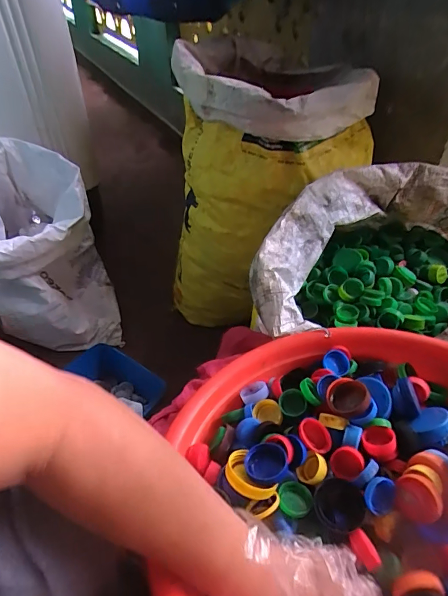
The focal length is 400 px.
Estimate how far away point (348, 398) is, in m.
0.400
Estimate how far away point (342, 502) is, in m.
0.356
